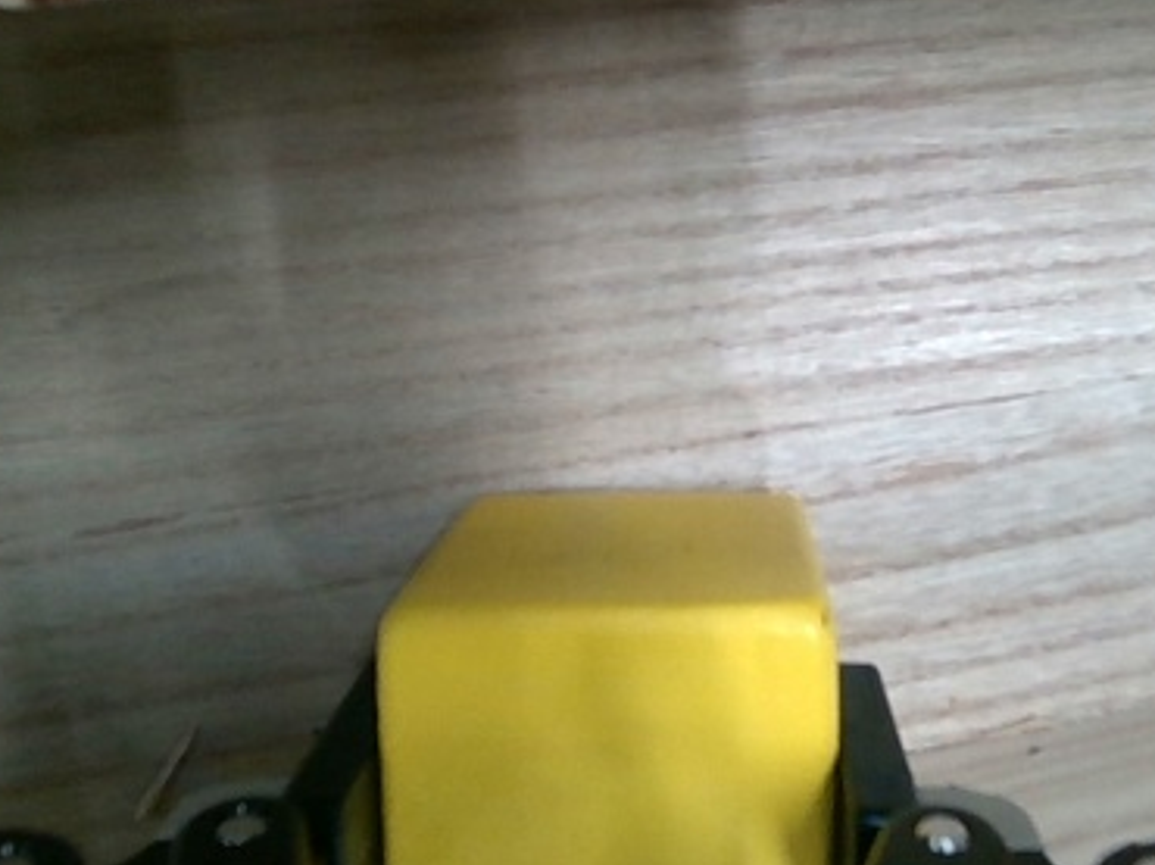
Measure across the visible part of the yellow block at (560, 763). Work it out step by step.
True size: about 4.9 cm
Opposite edges: (382, 763), (835, 763)
Size in the image = 835 - 382 = 453 px
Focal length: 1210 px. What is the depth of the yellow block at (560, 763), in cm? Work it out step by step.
Distance from the camera = focal length * true size / size in the image = 1210 * 4.9 / 453 = 13.1 cm
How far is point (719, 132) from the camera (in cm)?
17.7
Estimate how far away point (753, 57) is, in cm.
17.6
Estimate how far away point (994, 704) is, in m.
0.191
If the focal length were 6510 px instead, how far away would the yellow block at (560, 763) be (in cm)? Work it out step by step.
Distance from the camera = focal length * true size / size in the image = 6510 * 4.9 / 453 = 70.4 cm
